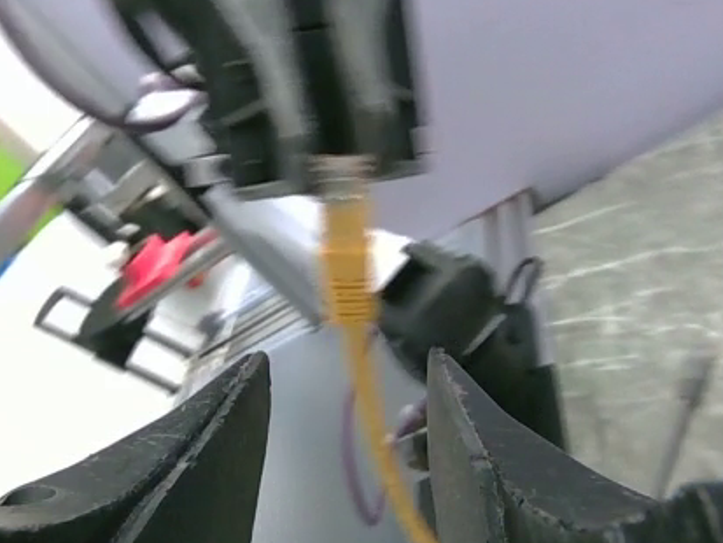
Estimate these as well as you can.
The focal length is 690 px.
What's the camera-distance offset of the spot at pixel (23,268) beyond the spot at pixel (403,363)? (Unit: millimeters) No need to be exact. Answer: around 1987 mm
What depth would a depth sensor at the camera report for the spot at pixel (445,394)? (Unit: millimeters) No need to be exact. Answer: around 115 mm
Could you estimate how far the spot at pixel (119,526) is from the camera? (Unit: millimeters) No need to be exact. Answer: around 64 mm
